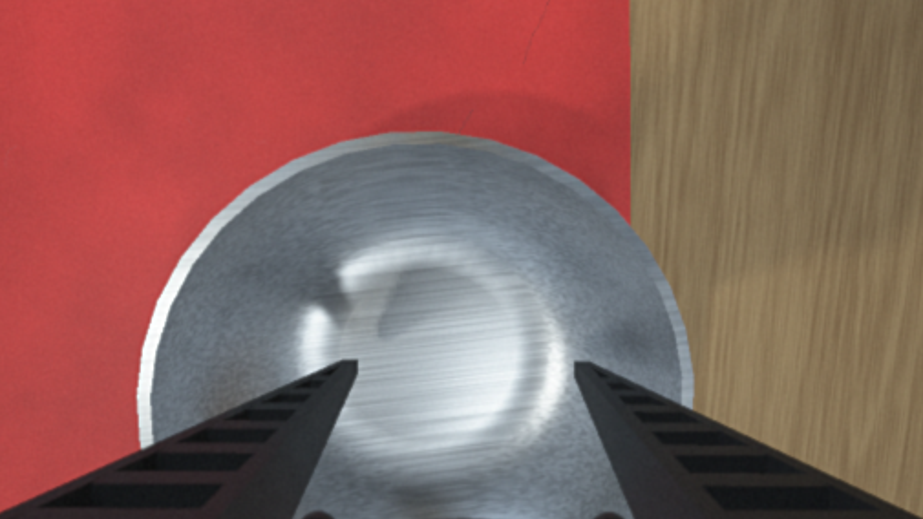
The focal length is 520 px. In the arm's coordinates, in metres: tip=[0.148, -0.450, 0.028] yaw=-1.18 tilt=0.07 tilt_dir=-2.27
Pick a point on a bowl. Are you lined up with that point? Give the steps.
Bowl: pixel (430, 326)
Spot straight below the gripper: (464, 347)
Offset right in the picture ≈ -0.011 m
Offset up in the picture ≈ 0.007 m
Picture right, in the arm's axes = (cos(yaw), sin(yaw)) = (cos(-1.18), sin(-1.18)) = (0.381, -0.925)
Picture up, in the arm's axes = (-sin(yaw), cos(yaw)) = (0.925, 0.381)
Move = offset right · picture right + offset up · picture up = -0.011 · (0.381, -0.925) + 0.007 · (0.925, 0.381) = (0.002, 0.013) m
Goal = tip + move = (0.148, -0.450) + (0.002, 0.013) = (0.150, -0.437) m
Length of the move = √(0.002² + 0.013²) = 0.013 m
Lined up (within 0.02 m)? 0.013 < 0.02, so yes
